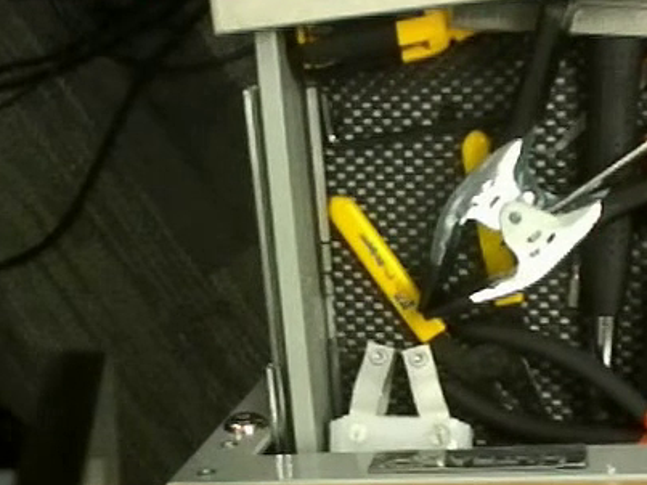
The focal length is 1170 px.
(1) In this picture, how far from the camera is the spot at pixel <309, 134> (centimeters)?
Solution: Around 53.2 cm.
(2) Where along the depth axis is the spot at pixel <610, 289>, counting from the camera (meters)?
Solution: 0.517 m from the camera.
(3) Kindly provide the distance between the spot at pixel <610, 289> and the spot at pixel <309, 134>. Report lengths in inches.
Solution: It's about 5.9 in.
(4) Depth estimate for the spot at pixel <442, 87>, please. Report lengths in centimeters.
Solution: The spot at pixel <442, 87> sits about 52.4 cm away.
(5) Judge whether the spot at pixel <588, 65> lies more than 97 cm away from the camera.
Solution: No.
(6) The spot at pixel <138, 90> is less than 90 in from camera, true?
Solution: Yes.
